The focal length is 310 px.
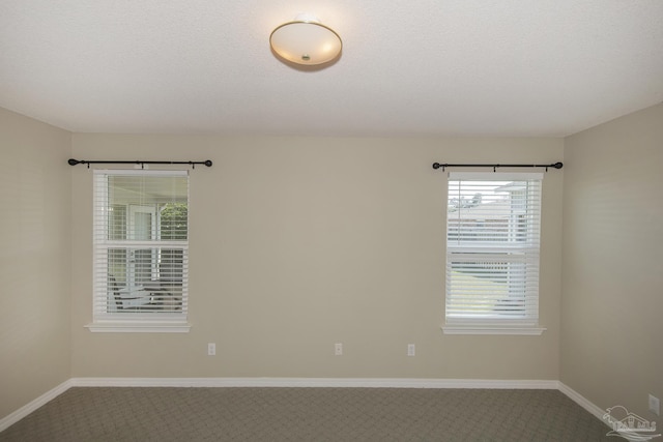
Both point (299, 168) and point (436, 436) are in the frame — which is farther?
point (299, 168)

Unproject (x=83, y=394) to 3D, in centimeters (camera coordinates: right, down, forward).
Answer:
(-238, 167, 296)

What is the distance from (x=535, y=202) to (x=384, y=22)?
8.75 feet

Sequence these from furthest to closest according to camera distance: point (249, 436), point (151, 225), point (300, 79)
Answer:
1. point (151, 225)
2. point (249, 436)
3. point (300, 79)

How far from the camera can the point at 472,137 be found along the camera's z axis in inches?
124

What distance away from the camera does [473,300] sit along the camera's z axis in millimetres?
3193

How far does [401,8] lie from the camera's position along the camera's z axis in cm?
129

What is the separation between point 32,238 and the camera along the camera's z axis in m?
2.70

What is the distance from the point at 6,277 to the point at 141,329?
1.14 m

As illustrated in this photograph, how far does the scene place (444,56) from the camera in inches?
64.9

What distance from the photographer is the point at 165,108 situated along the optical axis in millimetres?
2439

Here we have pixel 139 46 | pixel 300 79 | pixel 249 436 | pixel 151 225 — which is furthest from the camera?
pixel 151 225

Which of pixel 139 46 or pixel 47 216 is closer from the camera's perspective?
pixel 139 46

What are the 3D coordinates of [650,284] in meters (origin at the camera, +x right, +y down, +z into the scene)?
(2.38, 0.47, 2.30)

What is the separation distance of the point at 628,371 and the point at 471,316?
3.89ft

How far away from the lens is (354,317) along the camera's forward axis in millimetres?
3193

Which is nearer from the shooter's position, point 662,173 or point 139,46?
point 139,46

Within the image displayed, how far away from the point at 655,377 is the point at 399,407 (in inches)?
75.7

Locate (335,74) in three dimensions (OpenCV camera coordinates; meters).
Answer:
(0.02, -0.88, 1.86)

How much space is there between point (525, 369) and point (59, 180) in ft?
16.4

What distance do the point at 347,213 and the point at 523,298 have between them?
2019mm

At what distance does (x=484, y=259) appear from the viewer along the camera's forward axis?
317 cm

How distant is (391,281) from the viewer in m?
3.19
